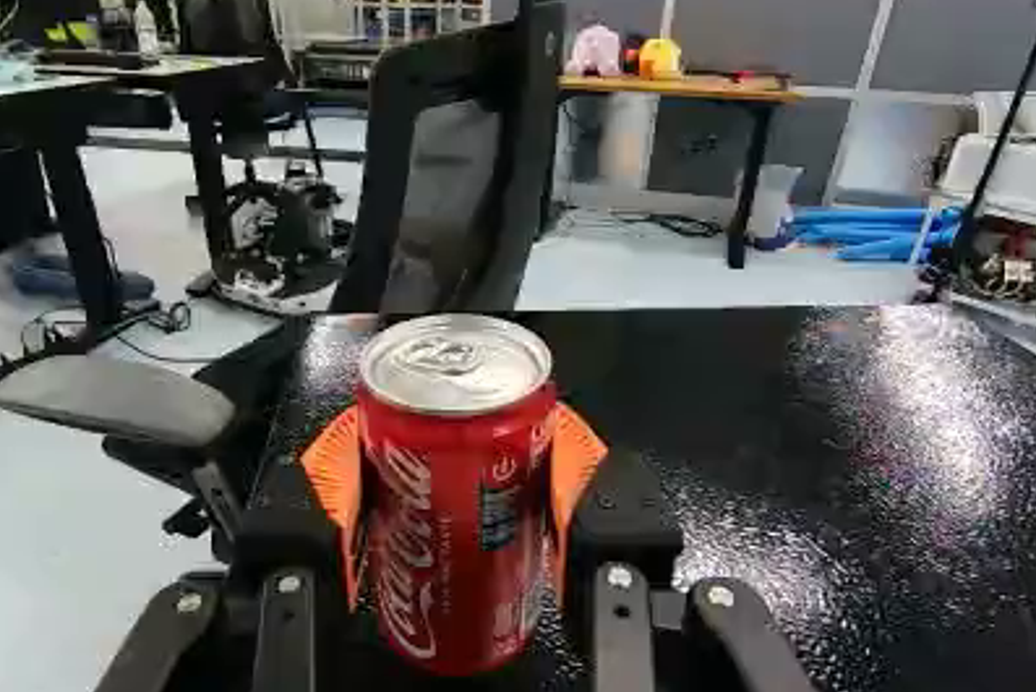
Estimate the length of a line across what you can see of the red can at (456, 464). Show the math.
Real size ~ 11.1 cm
Edge pixels: (456, 314), (456, 675)
Size in pixels = 675 - 314 = 361 px
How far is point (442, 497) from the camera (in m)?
0.17
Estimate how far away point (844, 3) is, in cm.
253.2
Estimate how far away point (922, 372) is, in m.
0.39
